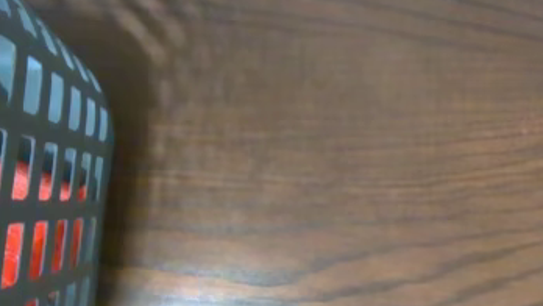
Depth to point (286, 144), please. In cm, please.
Estimated at 35.7 centimeters.
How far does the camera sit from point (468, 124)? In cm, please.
Maybe 34.6 centimeters.
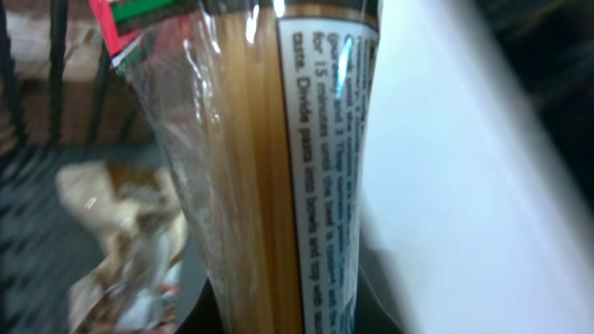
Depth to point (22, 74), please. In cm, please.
Estimated at 38.0 centimeters.
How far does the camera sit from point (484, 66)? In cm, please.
Maybe 36.5 centimeters.
